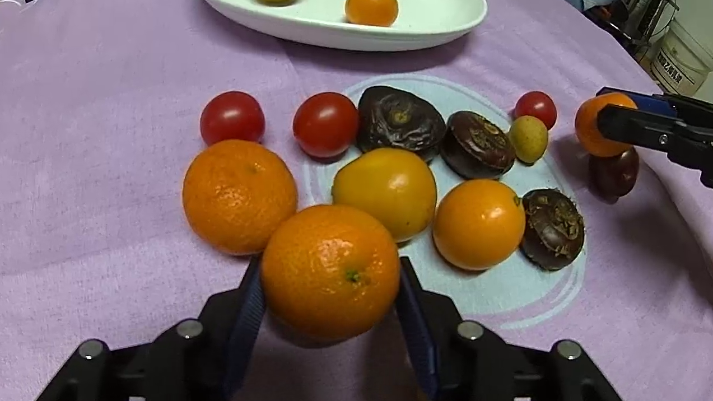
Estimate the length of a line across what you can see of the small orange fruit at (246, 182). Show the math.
Actual size ≈ 4.0 cm
Endpoints: (200, 237), (272, 152)
Apparent size = sqrt((272 - 200)^2 + (237 - 152)^2) = 111 px
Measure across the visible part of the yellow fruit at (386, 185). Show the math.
Actual size ≈ 3.8 cm
Endpoints: (349, 163), (433, 214)
Apparent size = sqrt((433 - 349)^2 + (214 - 163)^2) = 98 px
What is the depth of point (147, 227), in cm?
13.0
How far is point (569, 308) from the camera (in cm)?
12.6
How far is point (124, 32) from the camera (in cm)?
21.4
